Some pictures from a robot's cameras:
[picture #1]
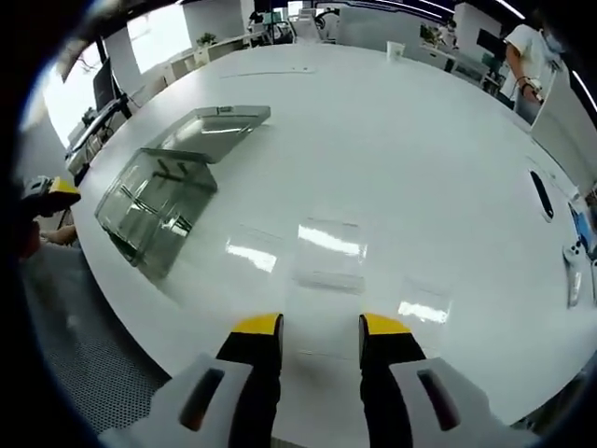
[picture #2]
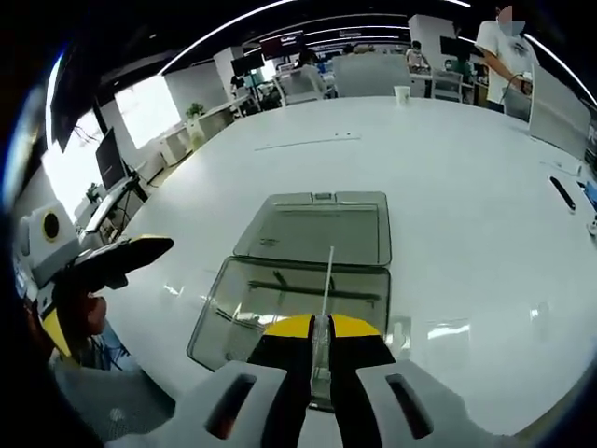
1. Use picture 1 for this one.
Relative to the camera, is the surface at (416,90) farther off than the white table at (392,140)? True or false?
true
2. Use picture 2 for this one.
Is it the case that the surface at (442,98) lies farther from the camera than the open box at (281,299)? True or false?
true
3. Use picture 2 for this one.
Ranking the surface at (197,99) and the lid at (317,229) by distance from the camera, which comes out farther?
The surface at (197,99) is deeper.
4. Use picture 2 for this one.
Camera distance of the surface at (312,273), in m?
The camera is 0.183 m from the surface at (312,273).
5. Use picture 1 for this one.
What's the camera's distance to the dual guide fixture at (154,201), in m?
0.188 m, roughly.
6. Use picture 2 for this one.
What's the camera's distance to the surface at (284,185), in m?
I'd estimate 0.354 m.
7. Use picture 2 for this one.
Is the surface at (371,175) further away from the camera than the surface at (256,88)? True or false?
false
